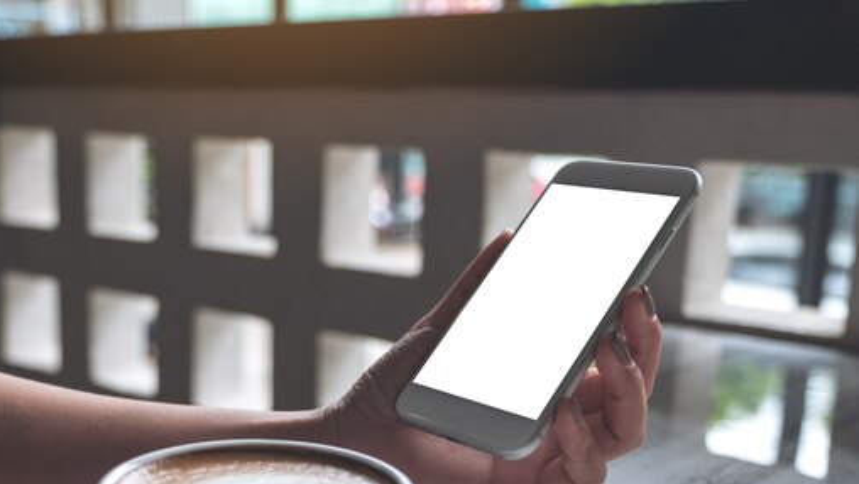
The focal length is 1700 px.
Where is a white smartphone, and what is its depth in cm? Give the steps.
Position in the image: (548, 303)
Endpoints: (443, 435), (656, 168)
Span in the image = √((656 - 443)² + (435 - 168)²) = 342 px
Real span ≈ 13.5 cm
Distance from the camera = focal length · real span / span in the image = 1700 · 13.5 / 342 = 67.1 cm
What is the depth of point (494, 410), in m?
0.642
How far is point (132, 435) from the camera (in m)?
0.678
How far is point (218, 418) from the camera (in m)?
0.697
